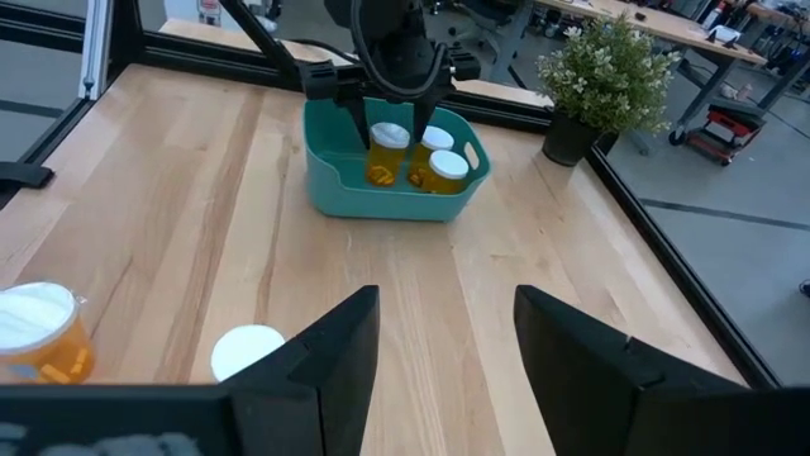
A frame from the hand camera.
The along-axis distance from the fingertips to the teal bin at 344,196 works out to twelve inches.
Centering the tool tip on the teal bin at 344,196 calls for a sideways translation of three inches left.
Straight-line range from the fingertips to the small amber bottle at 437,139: sixteen inches.
